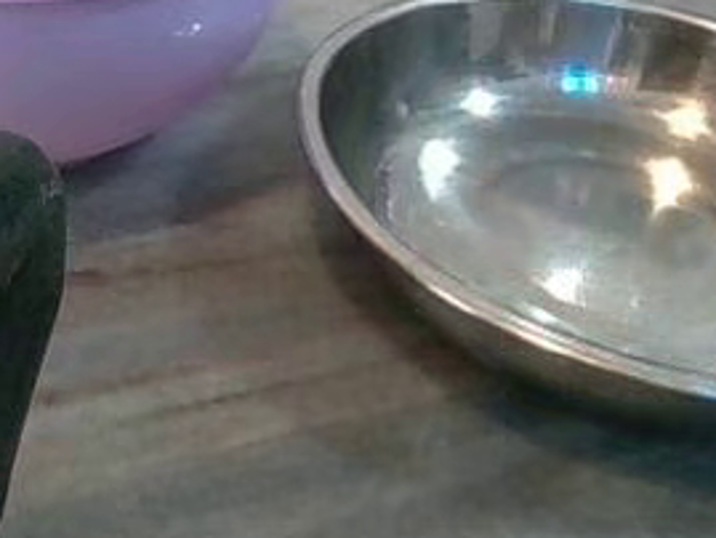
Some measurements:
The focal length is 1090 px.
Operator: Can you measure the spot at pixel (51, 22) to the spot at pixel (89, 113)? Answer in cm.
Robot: Approximately 3.0 centimetres.
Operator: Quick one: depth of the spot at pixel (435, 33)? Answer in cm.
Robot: Approximately 28.4 centimetres.
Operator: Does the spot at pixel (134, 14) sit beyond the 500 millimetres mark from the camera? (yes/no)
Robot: No.
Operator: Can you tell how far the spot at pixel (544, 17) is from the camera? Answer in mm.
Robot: Approximately 296 millimetres.
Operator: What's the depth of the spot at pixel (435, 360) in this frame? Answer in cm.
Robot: Approximately 22.6 centimetres.
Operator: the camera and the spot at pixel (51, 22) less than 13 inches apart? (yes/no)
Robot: Yes.
